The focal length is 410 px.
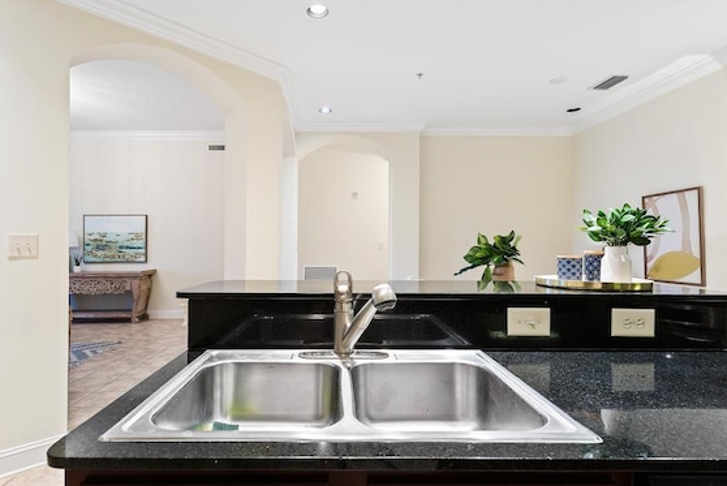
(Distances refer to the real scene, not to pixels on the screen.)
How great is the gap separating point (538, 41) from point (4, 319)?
143 inches

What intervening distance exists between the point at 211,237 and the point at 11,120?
3908 mm

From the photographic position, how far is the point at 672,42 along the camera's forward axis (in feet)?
9.62

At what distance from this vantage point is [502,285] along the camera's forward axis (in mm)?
1395

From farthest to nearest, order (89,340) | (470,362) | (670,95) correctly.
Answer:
(89,340) → (670,95) → (470,362)

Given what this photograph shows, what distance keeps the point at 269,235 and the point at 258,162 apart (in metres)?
0.59

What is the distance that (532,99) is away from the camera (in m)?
4.10

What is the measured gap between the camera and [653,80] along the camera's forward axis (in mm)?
3611

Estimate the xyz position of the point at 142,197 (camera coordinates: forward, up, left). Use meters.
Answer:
(5.81, 0.65, 3.17)

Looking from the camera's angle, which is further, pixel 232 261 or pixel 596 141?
pixel 596 141

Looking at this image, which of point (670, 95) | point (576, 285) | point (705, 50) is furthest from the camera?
point (670, 95)

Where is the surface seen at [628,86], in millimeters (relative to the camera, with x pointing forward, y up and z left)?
(3779, 1431, -2425)

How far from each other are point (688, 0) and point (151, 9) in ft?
10.5

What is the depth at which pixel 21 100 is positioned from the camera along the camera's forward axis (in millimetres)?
2052

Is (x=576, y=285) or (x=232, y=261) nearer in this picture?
(x=576, y=285)

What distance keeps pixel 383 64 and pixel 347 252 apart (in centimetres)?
420

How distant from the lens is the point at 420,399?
3.39ft

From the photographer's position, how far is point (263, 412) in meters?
1.00

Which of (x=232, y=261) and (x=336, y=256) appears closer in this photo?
(x=232, y=261)

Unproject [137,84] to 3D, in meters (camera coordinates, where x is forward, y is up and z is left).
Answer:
(3.94, 1.54, 2.20)

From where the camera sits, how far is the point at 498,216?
5.12 metres

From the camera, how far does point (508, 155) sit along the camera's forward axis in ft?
16.8

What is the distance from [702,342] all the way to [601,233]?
390mm
